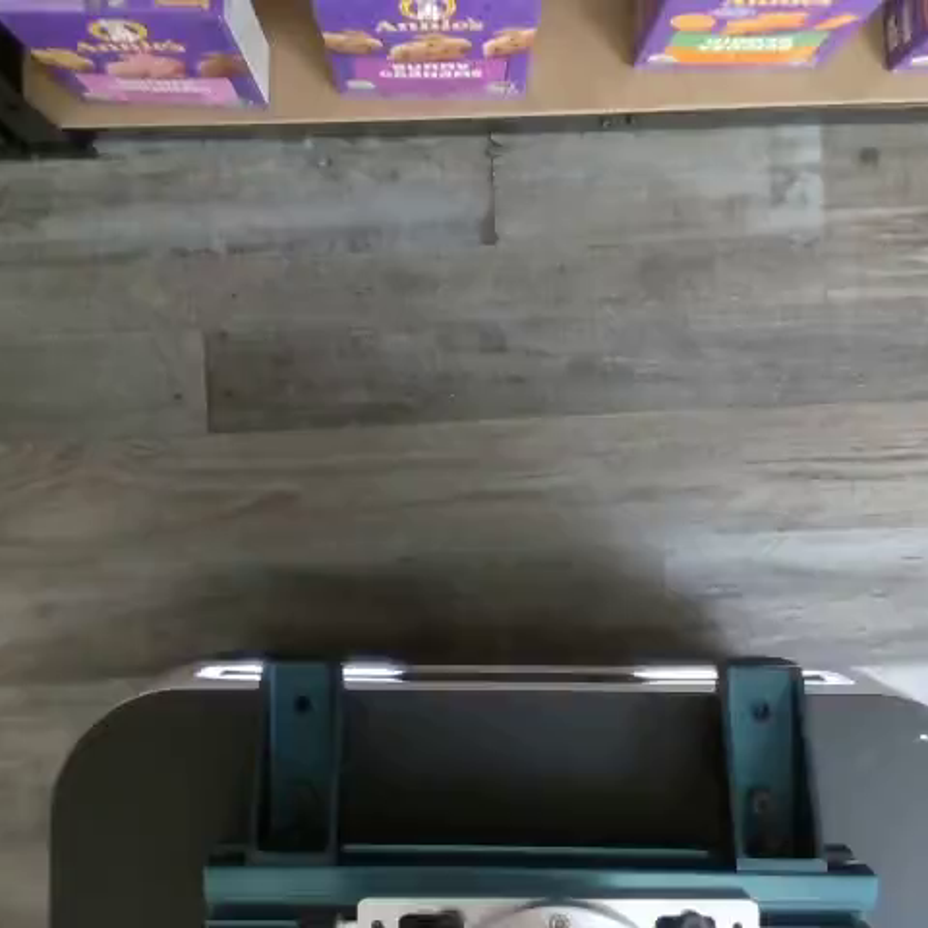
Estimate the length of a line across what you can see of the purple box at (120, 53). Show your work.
True size ≈ 16.0 cm
Edge pixels: (31, 53), (267, 53)
Size in the image = 267 - 31 = 236 px
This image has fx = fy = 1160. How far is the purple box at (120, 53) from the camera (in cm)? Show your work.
Distance from the camera = focal length * true size / size in the image = 1160 * 16.0 / 236 = 78.6 cm
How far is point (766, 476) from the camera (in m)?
0.938
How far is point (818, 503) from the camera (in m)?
0.938
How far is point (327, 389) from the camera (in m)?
0.944
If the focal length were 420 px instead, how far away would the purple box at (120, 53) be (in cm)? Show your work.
Distance from the camera = focal length * true size / size in the image = 420 * 16.0 / 236 = 28.5 cm
